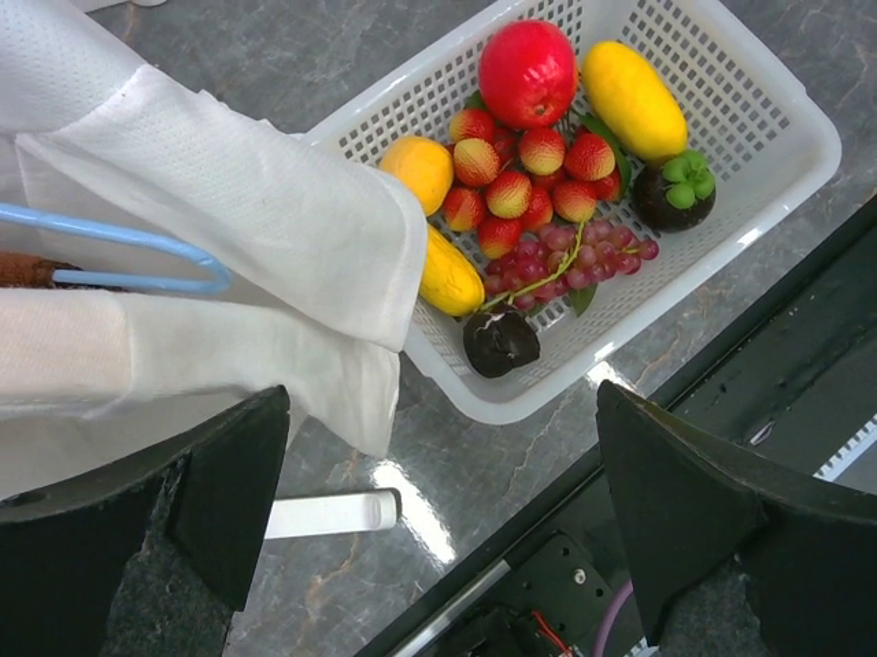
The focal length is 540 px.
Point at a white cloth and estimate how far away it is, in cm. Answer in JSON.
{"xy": [248, 233], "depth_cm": 15.3}
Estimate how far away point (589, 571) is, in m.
0.427
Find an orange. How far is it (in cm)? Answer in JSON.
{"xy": [418, 170], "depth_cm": 42.2}
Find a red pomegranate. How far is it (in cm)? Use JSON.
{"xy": [528, 71], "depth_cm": 40.1}
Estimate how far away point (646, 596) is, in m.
0.113
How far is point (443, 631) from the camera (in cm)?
42.8
